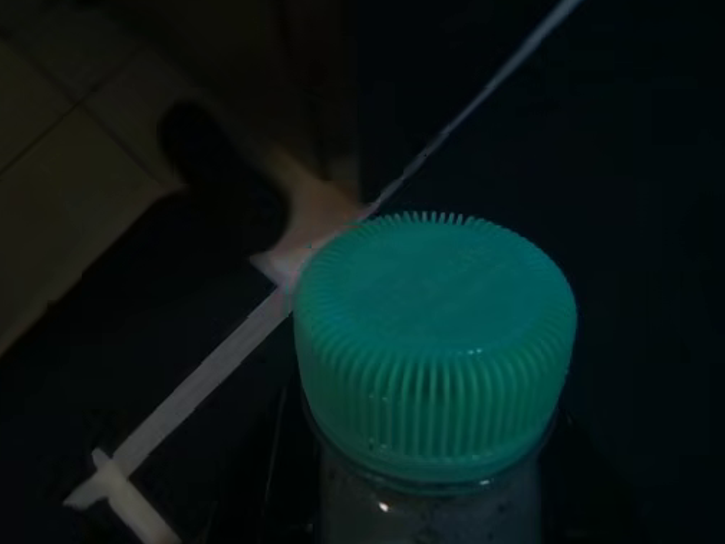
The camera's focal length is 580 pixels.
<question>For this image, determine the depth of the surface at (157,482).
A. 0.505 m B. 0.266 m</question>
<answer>A.</answer>
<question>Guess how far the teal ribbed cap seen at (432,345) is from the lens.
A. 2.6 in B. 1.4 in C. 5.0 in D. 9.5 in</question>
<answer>A.</answer>
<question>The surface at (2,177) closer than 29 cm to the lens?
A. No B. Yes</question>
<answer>A.</answer>
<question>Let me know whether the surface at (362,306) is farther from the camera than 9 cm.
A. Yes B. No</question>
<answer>B.</answer>
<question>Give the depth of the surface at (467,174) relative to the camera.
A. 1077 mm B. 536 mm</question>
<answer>B.</answer>
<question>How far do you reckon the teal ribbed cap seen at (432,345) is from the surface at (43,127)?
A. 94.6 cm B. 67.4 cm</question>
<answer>B.</answer>
